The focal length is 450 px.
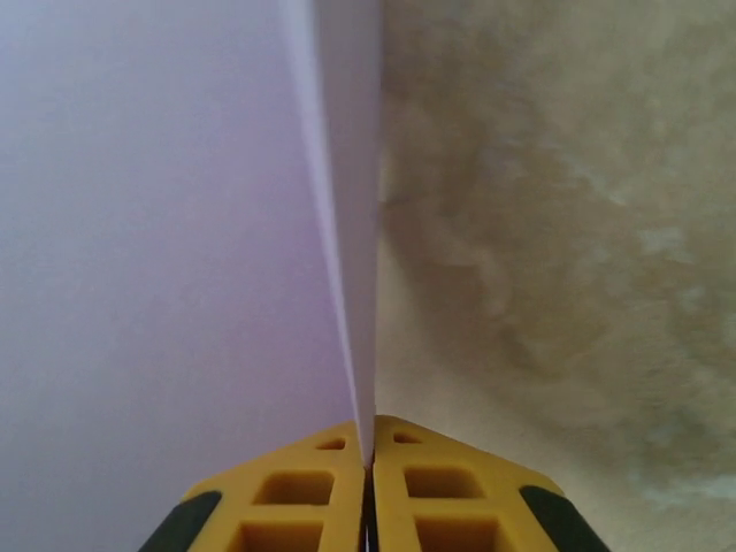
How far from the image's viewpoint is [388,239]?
0.373 ft

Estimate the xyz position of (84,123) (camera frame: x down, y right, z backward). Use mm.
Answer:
(-46, -85, -135)

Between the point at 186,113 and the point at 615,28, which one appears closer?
the point at 615,28

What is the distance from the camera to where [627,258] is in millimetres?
76

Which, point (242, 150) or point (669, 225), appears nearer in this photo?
point (669, 225)

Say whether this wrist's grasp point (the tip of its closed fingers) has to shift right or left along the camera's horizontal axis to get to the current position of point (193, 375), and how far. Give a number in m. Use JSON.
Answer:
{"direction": "left", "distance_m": 0.054}

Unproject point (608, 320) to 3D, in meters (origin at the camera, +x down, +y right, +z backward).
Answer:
(0.009, 0.045, -0.081)

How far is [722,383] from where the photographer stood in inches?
2.79

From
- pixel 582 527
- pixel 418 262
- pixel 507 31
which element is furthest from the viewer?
pixel 418 262

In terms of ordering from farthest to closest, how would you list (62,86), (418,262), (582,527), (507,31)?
(62,86)
(418,262)
(507,31)
(582,527)

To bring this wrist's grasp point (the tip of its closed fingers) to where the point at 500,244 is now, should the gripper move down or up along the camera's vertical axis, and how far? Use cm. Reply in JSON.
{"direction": "up", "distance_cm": 4.0}

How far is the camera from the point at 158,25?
0.124 meters

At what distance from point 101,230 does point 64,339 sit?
0.041 metres

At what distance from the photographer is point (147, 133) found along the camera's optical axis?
0.131 meters

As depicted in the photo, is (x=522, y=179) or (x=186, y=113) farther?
(x=186, y=113)

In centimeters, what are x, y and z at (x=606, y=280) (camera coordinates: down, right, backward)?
(0.1, 4.3, -7.9)

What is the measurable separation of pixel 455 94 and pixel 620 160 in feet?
0.111

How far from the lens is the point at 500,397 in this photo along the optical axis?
10.2 centimetres

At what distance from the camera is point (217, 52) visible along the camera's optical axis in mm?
121

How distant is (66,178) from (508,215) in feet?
0.440

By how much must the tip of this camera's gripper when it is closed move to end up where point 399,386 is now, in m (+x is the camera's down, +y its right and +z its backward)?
(-0.003, 0.009, -0.031)

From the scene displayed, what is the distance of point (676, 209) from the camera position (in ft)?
0.226

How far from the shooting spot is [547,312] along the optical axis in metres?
0.089

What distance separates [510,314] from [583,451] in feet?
0.103

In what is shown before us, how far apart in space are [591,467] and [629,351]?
28 millimetres

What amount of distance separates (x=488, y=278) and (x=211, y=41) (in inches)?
3.80

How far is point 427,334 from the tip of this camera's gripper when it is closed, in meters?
0.031
